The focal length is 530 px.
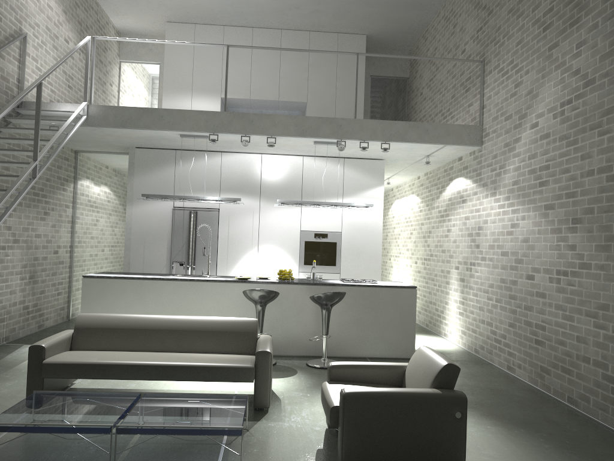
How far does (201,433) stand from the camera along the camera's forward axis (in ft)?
11.3

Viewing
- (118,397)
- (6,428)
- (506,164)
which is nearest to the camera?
(6,428)

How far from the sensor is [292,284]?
705 centimetres

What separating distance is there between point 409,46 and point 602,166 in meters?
7.90

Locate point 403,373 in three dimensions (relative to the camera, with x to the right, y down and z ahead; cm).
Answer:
(77, 115, 426)

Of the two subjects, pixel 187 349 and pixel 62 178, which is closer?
pixel 187 349

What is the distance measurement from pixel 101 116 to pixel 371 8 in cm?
556

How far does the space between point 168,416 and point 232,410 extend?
449 mm

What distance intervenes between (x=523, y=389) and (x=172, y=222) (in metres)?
5.82

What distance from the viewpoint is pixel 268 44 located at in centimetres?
1116

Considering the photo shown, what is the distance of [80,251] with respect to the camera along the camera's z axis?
30.7 feet

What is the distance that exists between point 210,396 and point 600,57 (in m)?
4.59

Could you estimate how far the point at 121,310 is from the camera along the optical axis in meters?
6.89

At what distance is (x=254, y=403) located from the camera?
467 centimetres

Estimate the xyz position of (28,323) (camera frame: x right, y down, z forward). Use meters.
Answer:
(-4.10, 1.37, 7.83)

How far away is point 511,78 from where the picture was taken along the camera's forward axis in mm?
6811

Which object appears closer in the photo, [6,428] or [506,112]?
[6,428]

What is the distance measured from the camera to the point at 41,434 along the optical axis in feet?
12.9

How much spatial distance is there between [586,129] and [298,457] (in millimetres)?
3998

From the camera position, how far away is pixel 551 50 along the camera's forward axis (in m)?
5.83

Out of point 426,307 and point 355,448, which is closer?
point 355,448

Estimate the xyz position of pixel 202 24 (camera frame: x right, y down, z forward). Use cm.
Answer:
(-217, -428, 1108)

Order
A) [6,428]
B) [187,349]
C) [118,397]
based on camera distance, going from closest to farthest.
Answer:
[6,428] → [118,397] → [187,349]
